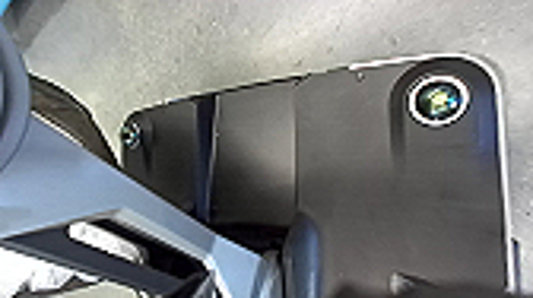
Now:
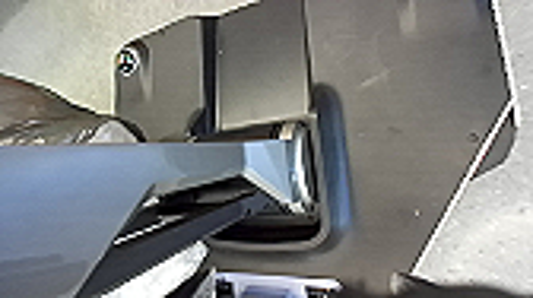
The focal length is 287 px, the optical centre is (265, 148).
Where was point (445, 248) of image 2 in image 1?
out of view
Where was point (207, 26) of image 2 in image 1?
[204, 109]
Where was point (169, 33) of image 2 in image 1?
[169, 109]
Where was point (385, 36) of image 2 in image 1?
[374, 186]
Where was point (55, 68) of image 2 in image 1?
[84, 80]
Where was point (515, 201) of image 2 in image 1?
out of view
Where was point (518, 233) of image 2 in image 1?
out of view
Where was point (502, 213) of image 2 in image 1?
out of view
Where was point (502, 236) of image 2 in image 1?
out of view
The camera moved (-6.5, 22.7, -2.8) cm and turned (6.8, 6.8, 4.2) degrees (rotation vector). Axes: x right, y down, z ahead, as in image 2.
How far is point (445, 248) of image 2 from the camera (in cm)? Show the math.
Match in image 1: out of view, so can't triangulate
Depth by eye ≈ 59.1 cm
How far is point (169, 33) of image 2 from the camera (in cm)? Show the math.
Match in image 1: (169, 109)
Lens distortion: small
With the camera's turn undone = (169, 109) rotated by (-6.8, -6.8, -4.2) degrees = (129, 151)
Parallax in y = 151 − 33 = 118 px
Pixels from centre = 151 − 148 = 3 px
Depth = (focal length × move down − pixels from centre × move ahead) / parallax = (287 × 22.7 − 3 × (-2.8)) / 118 = (6514.9 − (-8.4)) / 118 = 6523.3 / 118 = 55.3 cm
